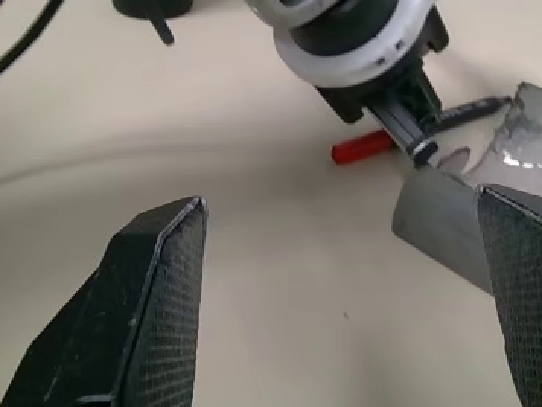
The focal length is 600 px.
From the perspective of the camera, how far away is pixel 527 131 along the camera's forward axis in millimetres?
297

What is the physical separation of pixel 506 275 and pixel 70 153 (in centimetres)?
23.8

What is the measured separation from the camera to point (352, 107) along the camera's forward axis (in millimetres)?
254

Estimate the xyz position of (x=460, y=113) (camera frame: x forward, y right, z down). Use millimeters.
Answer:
(315, 101, -48)

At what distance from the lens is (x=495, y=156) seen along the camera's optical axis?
0.306m

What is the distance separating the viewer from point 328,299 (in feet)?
0.757

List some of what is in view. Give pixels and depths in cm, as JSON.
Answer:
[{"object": "red cap", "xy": [360, 145], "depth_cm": 29.9}]

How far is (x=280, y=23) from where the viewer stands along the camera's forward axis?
0.668 ft

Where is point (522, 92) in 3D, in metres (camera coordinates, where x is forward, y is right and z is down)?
(0.294, 0.126, -0.056)

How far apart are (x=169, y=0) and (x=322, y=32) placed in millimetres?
225

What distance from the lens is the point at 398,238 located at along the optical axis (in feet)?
0.849

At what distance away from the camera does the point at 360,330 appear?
220 mm

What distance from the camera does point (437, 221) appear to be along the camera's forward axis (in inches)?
9.52
